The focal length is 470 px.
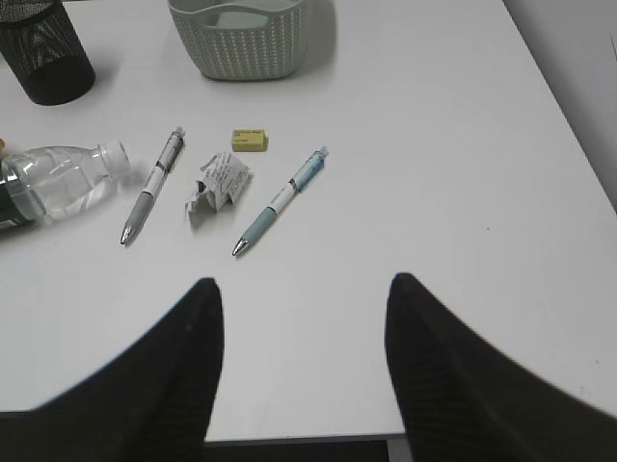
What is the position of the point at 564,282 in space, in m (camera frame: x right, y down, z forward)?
(0.196, 0.054, 0.369)

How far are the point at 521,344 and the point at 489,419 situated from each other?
1.022ft

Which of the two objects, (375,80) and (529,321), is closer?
(529,321)

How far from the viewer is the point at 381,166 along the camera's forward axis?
1.481 feet

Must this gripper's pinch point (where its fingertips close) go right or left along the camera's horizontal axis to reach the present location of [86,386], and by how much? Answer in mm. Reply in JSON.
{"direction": "left", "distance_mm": 34}

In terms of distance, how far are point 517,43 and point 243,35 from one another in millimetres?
319

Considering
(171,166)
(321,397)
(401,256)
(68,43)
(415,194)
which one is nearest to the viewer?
(321,397)

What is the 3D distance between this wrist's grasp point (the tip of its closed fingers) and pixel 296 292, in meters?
0.255

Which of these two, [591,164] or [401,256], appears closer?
[401,256]

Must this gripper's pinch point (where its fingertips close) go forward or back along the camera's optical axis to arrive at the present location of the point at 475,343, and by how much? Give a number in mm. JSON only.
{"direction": "back", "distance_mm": 35}

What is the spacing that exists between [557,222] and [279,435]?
28.2 cm

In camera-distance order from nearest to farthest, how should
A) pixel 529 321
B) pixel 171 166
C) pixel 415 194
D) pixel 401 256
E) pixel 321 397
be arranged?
pixel 321 397 → pixel 529 321 → pixel 401 256 → pixel 415 194 → pixel 171 166

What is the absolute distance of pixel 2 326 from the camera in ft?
1.208

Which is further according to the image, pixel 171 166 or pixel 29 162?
pixel 171 166

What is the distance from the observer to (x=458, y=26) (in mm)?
585

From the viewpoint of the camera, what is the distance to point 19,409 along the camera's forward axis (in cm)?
32.9

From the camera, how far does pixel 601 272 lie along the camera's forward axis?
1.221 feet

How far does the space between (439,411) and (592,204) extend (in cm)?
39.9

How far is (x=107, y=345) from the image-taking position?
0.355m

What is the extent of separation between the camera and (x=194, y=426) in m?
0.096

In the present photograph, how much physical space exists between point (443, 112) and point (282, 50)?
0.181 meters

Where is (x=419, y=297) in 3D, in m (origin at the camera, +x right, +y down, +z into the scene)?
(0.024, 0.018, 0.103)

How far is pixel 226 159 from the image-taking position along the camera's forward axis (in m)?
0.418

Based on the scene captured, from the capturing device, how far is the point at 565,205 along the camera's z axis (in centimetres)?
41.2

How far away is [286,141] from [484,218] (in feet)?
0.663

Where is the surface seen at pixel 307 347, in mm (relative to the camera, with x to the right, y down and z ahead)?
(-2, 99, 346)

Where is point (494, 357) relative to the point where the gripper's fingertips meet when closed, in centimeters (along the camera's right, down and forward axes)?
(3.3, -0.1, -3.9)
